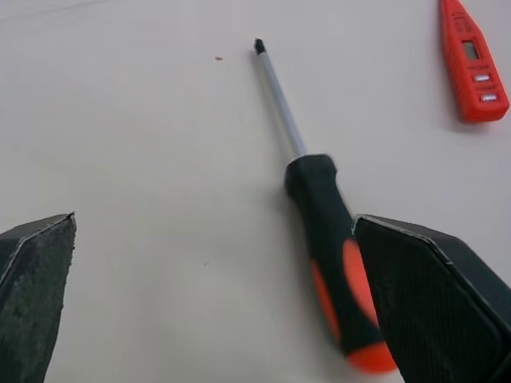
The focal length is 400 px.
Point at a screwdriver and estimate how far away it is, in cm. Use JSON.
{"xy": [343, 320], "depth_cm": 14.8}
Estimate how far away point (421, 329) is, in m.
0.071
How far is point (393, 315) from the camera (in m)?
0.081
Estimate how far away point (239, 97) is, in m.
0.229
